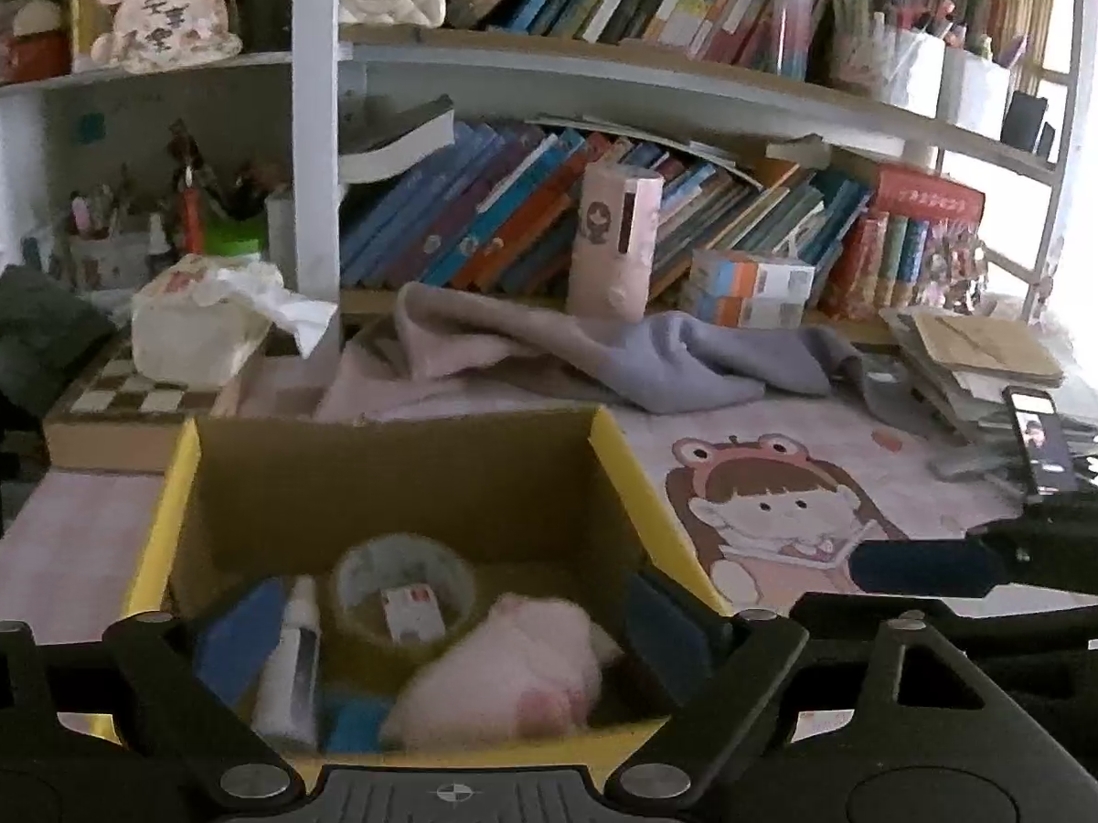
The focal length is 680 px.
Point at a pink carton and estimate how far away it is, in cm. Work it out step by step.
Position in the image: (616, 243)
Opposite edges: (574, 238), (655, 249)
Size in the image = sqrt((655 - 574)^2 + (249 - 238)^2) = 82 px
Actual size: about 8.6 cm
Depth = focal length * actual size / size in the image = 680 * 8.6 / 82 = 71.3 cm
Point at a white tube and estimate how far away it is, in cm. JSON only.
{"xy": [292, 664], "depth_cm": 32.4}
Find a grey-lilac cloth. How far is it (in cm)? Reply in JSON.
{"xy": [593, 344], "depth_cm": 61.7}
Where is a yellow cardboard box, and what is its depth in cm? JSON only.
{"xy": [616, 458], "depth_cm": 36.8}
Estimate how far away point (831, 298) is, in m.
0.805
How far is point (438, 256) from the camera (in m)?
0.753
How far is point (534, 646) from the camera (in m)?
0.270
